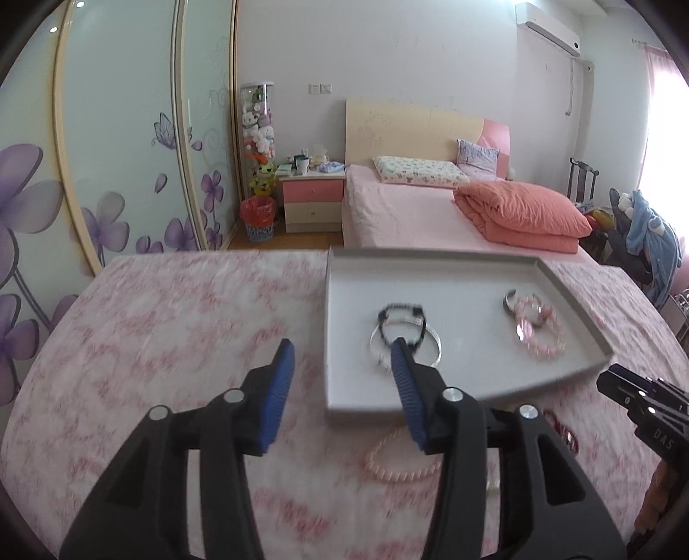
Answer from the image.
Q: Tell me the distance from the viewpoint to the point at (283, 423).
A: 0.18 m
Q: So how far away from us is the point at (421, 371) in this picture?
A: 0.09 m
Q: What's the range from the camera to the nightstand seen at (312, 198)?
A: 1.84 m
Q: Give me the depth of the point at (439, 184).
A: 1.63 m
Q: How far into the scene is the bed seen at (409, 211), counting from the camera?
A: 1.30 m
